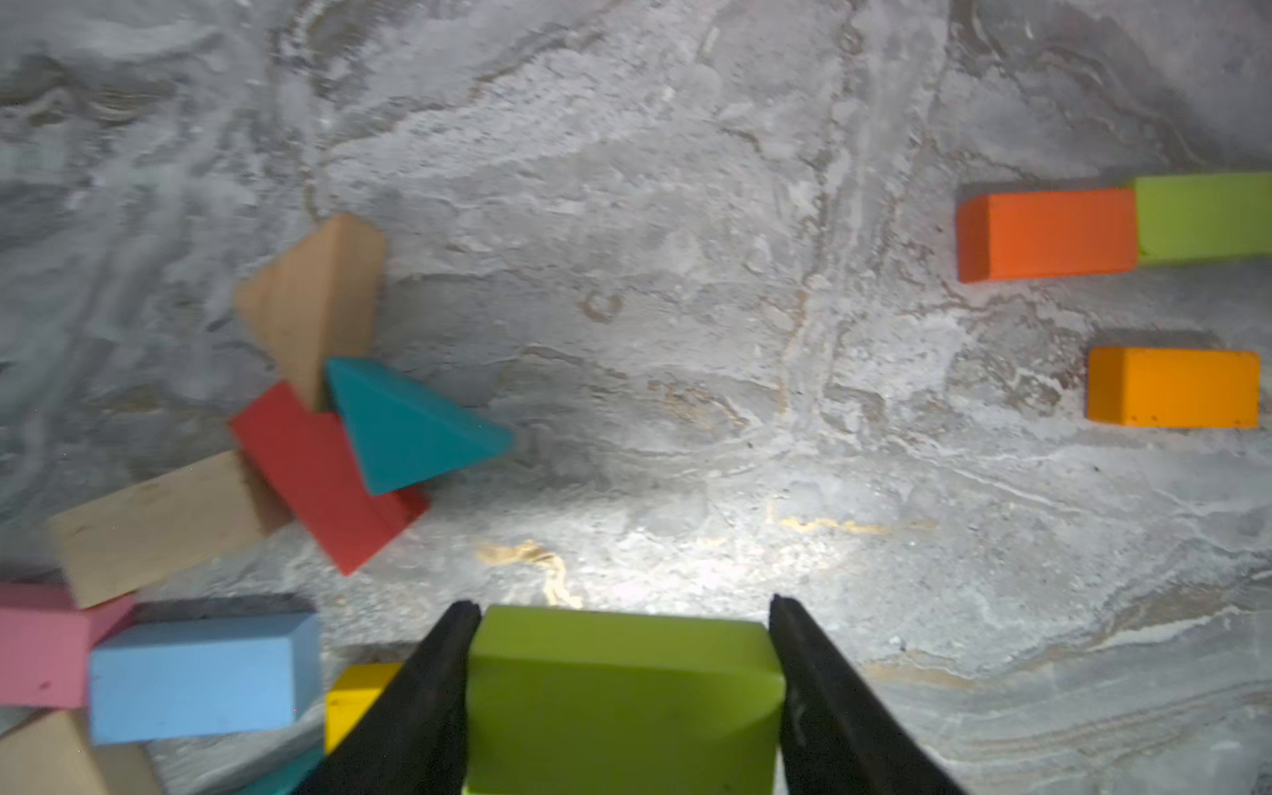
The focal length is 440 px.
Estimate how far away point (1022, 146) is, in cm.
17.7
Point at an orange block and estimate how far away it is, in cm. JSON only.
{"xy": [1057, 233], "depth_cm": 16.2}
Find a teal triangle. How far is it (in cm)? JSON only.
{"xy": [417, 437], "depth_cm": 13.5}
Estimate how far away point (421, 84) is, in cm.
15.9
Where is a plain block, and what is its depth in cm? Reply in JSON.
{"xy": [218, 674], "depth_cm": 14.3}
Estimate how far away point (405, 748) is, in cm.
6.2
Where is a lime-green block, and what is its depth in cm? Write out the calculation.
Location: (611, 702)
Endpoints: (467, 700), (782, 700)
Size in pixels = 782 − 467 = 315 px
Physical size ≈ 5.4 cm
Distance = focal length × physical size ÷ size in pixels = 440 × 5.4 ÷ 315 = 7.5 cm
